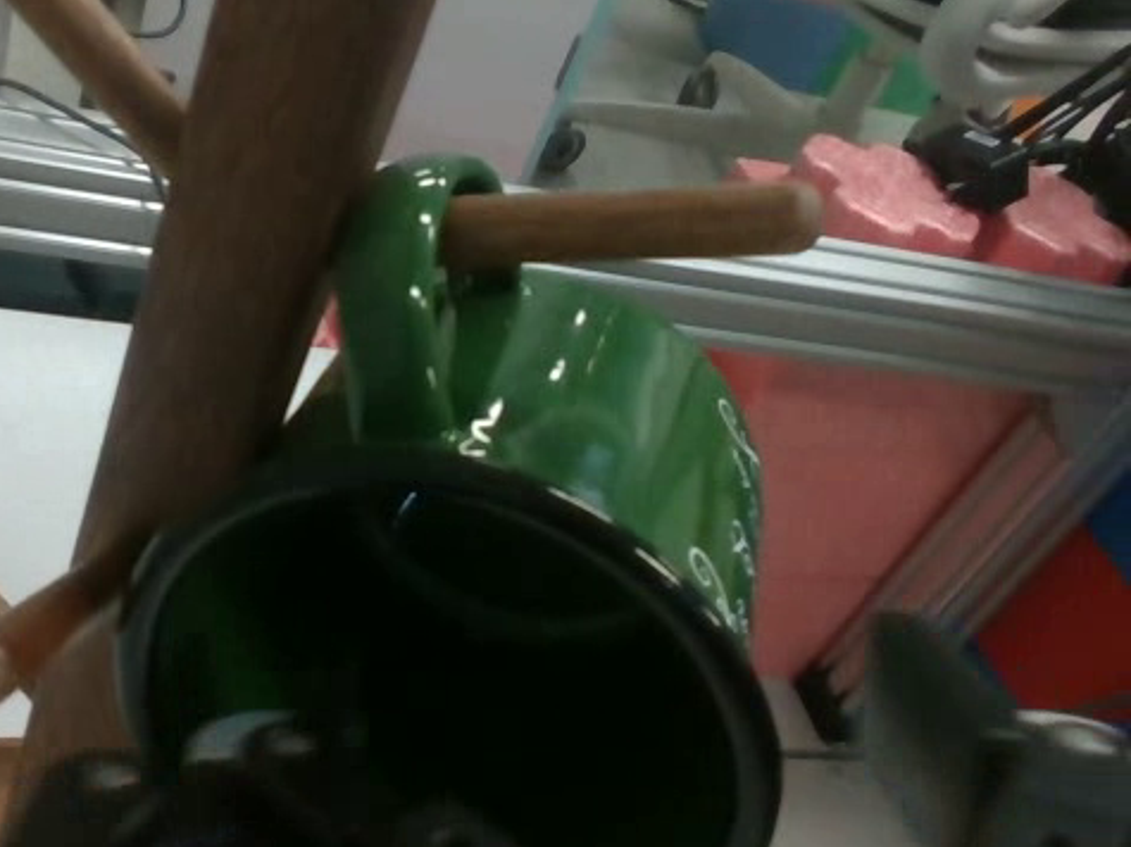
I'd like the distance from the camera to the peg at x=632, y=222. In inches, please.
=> Around 7.3 inches.
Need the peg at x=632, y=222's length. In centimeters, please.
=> I'd guess 5.0 centimeters.
